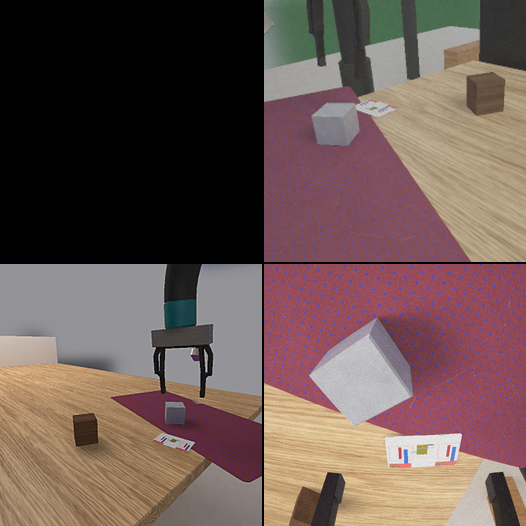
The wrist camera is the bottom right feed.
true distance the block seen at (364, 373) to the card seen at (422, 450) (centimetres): 14.2
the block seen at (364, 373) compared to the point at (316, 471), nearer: block seen at (364, 373)
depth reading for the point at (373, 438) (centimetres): 24.1
